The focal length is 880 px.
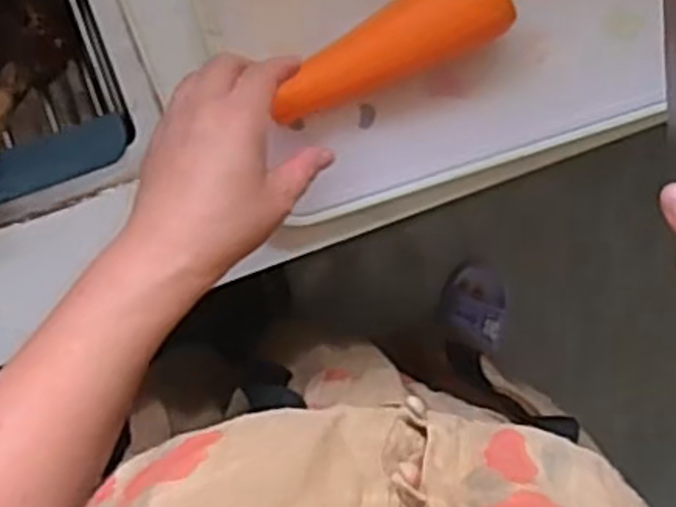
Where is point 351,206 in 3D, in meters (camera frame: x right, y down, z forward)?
(0.010, -0.033, 0.593)

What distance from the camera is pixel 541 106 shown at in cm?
58.1

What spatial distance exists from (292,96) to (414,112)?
93mm

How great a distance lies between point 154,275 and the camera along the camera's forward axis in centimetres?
42.0

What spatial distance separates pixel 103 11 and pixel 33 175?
121mm

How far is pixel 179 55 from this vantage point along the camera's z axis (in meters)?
0.59

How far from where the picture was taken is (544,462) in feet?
1.20

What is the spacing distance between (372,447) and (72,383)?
0.457 ft

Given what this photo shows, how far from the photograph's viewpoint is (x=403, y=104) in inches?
23.15

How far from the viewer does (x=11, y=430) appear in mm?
387

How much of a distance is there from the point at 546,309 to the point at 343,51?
103.0 cm

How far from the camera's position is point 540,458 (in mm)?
367

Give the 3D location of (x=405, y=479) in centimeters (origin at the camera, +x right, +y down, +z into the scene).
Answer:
(2.5, 8.2, 32.8)

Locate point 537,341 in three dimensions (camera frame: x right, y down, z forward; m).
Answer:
(0.343, 0.148, 1.496)

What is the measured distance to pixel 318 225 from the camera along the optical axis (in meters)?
0.60

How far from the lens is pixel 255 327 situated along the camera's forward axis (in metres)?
1.33
